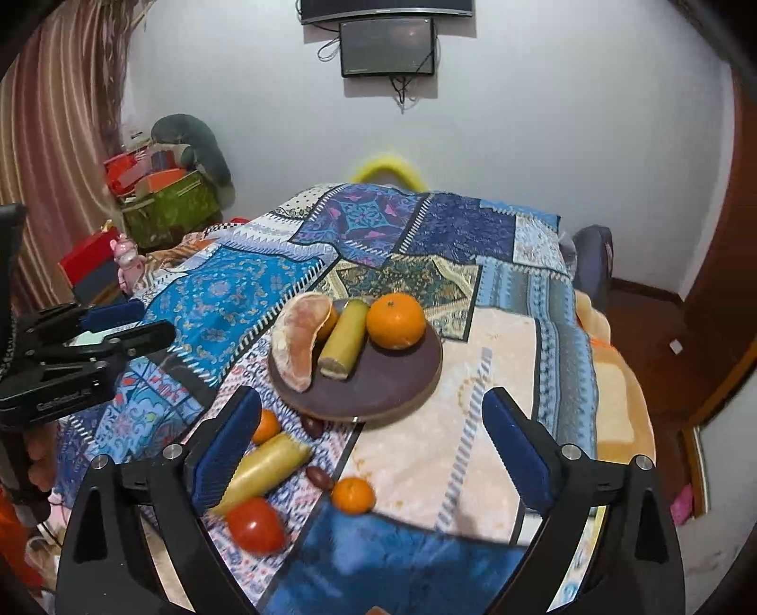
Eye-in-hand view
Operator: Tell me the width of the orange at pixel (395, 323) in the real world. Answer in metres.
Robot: ~0.065 m.
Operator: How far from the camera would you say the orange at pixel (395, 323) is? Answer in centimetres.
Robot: ~31.0 cm.
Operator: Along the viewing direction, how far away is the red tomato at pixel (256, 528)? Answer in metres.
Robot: ~0.162 m.
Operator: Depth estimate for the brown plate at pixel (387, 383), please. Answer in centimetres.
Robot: ~29.9 cm.
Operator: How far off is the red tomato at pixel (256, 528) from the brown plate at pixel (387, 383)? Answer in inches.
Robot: ~7.6 in.
